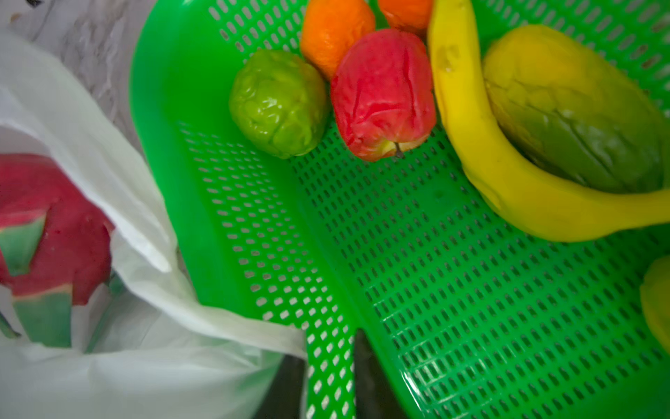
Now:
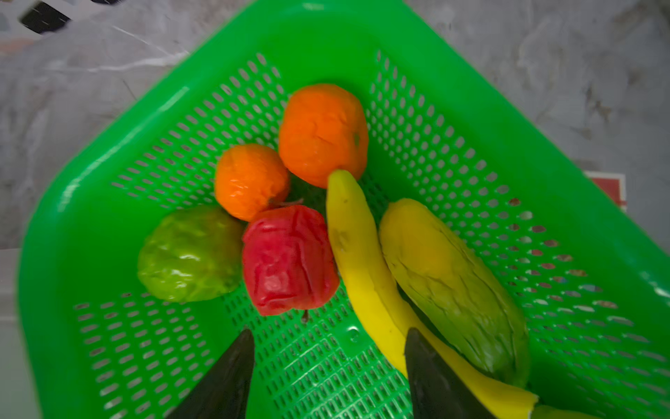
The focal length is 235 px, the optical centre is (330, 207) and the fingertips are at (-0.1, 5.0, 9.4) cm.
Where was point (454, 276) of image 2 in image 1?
[589, 82]
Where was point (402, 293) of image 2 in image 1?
[503, 130]
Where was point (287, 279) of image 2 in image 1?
[392, 86]
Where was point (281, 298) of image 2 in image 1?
[385, 109]
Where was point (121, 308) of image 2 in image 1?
[216, 146]
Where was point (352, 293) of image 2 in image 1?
[457, 120]
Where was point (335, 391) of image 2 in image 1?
[417, 252]
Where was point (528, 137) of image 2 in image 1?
out of view
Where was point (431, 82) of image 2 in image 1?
out of view
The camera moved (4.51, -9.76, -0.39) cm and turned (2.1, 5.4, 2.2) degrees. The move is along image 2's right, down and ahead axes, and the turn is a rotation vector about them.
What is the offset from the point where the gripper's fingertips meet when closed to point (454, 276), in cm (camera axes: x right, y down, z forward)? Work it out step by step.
In image 1: (589, 82)
Lens distortion: small
Corrected for the turn = (589, 82) rotated by (-2.1, -5.4, -2.2) degrees = (536, 95)
Disparity in y = 95 − 276 = -181 px
Pixels from centre = 95 − 207 = -112 px
Depth = (focal length × move down − pixels from centre × move ahead) / disparity = (235 × (-9.76) − (-112) × (-0.39)) / (-181) = (-2293.6 − 43.68) / (-181) = -2337.28 / (-181) = 12.9 cm
Right of the camera ≈ 6.8 cm
Down from the camera ≈ 3.6 cm
From the fingertips = (right, down, depth) − fingertips = (6.8, 3.6, 12.9) − (-0.1, 5.0, 9.4) = (6.9, -1.4, 3.5) cm
Is that point where the fingertips would close? no
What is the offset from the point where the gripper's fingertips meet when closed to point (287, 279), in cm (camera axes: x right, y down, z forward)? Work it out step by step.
In image 1: (392, 86)
Lens distortion: small
Corrected for the turn = (392, 86) rotated by (-2.1, -5.4, -2.2) degrees = (364, 97)
Disparity in y = 97 − 279 = -182 px
Pixels from centre = 97 − 207 = -110 px
Depth = (focal length × move down − pixels from centre × move ahead) / disparity = (235 × (-9.76) − (-110) × (-0.39)) / (-182) = (-2293.6 − 42.9) / (-182) = -2336.5 / (-182) = 12.8 cm
Right of the camera ≈ -2.3 cm
Down from the camera ≈ 3.7 cm
From the fingertips = (right, down, depth) − fingertips = (-2.3, 3.7, 12.8) − (-0.1, 5.0, 9.4) = (-2.2, -1.3, 3.4) cm
Is that point where the fingertips would close? no
